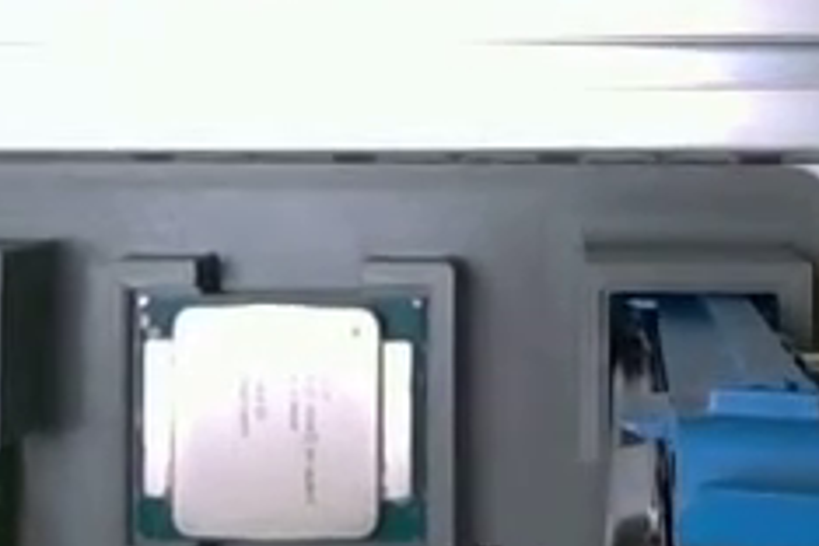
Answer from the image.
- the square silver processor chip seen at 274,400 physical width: 4.9 centimetres.
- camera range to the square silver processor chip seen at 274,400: 24.8 centimetres.
